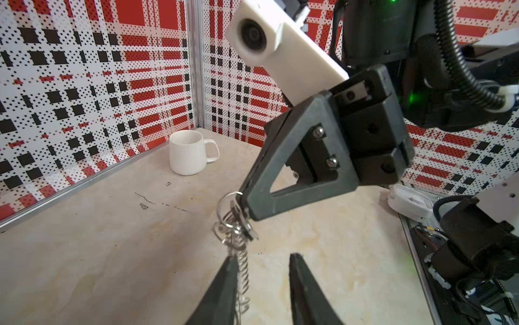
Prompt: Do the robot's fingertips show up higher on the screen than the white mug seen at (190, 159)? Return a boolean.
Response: False

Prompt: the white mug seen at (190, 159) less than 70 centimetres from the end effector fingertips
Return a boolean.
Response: True

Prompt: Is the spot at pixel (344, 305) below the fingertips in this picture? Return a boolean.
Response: True

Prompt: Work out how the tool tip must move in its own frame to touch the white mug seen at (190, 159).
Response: 18.1 centimetres to the left / 11.7 centimetres down / 35.5 centimetres forward

